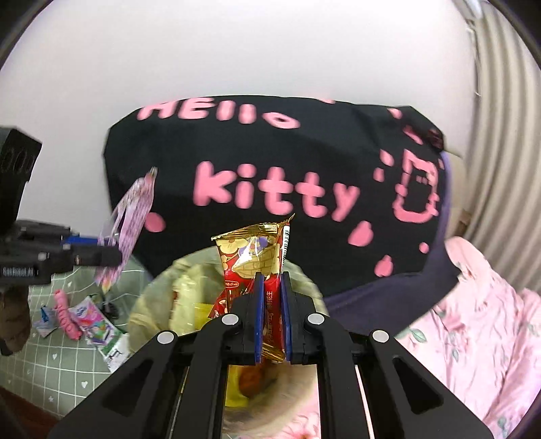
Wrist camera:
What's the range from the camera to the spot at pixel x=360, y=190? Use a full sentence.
From where the picture was taken, the spot at pixel x=360, y=190 is about 37.0 cm away.
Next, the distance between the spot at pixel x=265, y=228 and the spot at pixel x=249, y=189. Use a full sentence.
The vector from the spot at pixel x=265, y=228 to the spot at pixel x=249, y=189 has a length of 17.9 cm.
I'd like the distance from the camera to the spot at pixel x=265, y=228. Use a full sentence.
The range from the camera to the spot at pixel x=265, y=228 is 14.0 cm.
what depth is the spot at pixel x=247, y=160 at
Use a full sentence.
From where the picture was taken, the spot at pixel x=247, y=160 is about 30.2 cm away.
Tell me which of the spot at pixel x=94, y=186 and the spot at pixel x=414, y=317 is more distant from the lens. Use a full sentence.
From the camera's viewpoint, the farther of the spot at pixel x=94, y=186 and the spot at pixel x=414, y=317 is the spot at pixel x=414, y=317.
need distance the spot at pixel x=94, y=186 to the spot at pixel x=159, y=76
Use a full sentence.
distance from the spot at pixel x=94, y=186 to the spot at pixel x=159, y=76 is roughly 25.5 cm
